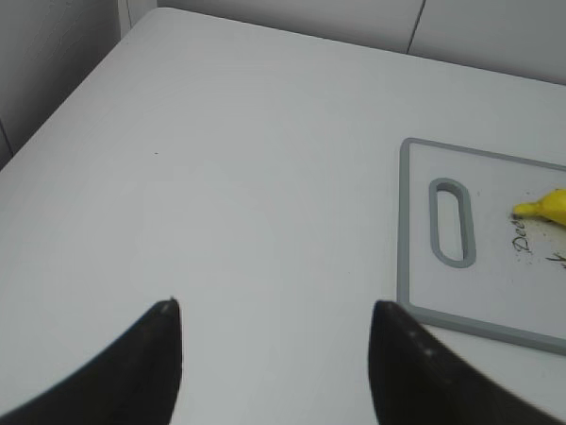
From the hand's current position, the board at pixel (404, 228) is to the right.
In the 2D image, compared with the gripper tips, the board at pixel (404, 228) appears higher.
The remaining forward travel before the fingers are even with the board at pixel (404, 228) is 0.309 m.
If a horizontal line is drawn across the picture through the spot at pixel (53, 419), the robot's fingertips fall above it.
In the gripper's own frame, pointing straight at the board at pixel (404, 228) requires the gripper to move down.
